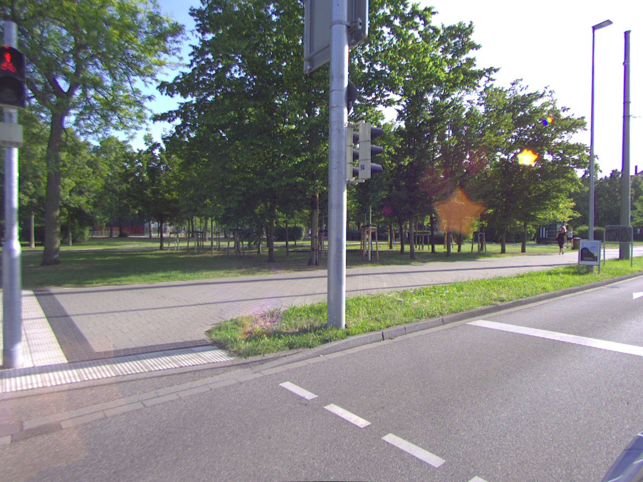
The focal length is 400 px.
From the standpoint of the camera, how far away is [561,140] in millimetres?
22702

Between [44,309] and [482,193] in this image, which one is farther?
[482,193]

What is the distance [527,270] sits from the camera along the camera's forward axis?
1321 centimetres

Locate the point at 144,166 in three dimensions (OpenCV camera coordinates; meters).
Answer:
(-13.19, -5.40, 30.06)

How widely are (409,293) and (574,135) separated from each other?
907 inches

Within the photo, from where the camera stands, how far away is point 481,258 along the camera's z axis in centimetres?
1829

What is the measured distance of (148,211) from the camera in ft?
93.2

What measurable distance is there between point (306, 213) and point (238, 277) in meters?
26.2

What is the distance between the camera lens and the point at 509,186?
78.9ft

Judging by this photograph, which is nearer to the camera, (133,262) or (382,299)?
(382,299)

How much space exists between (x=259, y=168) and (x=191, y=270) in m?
4.86

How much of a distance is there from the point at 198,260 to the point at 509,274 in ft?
38.8

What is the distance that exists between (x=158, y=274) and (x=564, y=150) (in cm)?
2157

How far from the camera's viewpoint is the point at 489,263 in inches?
617

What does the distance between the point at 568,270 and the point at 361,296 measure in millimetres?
9546

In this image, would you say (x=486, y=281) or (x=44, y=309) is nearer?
(x=44, y=309)

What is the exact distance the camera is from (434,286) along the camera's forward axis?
9507 mm

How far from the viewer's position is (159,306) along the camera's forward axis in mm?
7168

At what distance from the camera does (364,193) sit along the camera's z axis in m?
16.6

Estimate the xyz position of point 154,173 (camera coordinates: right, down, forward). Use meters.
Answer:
(-12.46, -4.83, 29.92)

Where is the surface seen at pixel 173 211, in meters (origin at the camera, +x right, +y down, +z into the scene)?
(-9.76, -1.91, 26.43)

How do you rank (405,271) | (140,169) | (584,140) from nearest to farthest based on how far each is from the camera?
1. (405,271)
2. (584,140)
3. (140,169)

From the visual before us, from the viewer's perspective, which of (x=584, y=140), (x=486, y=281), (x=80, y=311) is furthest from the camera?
(x=584, y=140)
